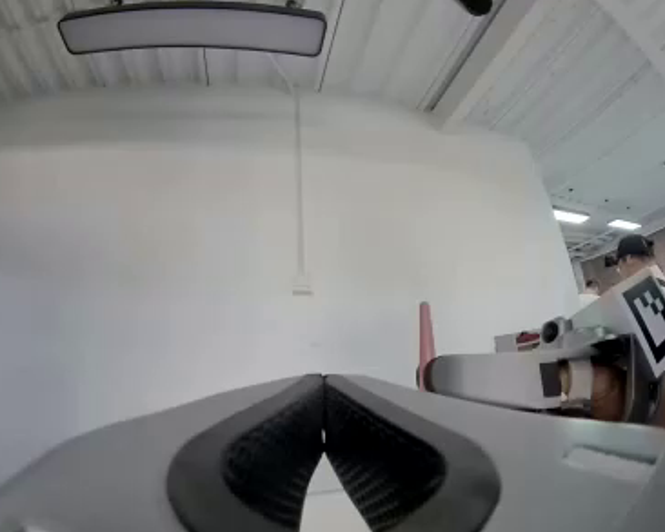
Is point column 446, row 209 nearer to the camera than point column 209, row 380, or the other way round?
Point column 209, row 380.
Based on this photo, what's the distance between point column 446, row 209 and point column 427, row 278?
Approximately 0.51 metres.
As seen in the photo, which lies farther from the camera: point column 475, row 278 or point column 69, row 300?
Point column 475, row 278.
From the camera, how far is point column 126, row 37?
Approximately 0.83 metres.
